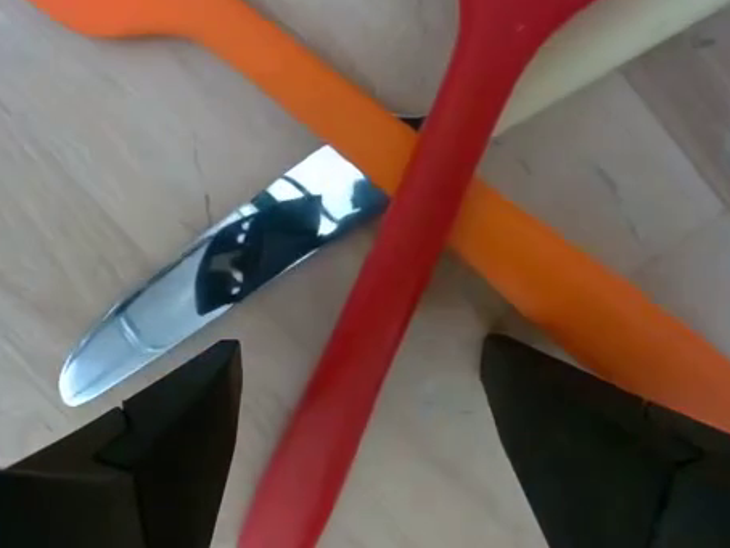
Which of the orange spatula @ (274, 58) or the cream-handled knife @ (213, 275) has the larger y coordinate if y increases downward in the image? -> the cream-handled knife
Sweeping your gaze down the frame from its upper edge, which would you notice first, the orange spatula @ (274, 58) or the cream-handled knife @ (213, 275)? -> the orange spatula
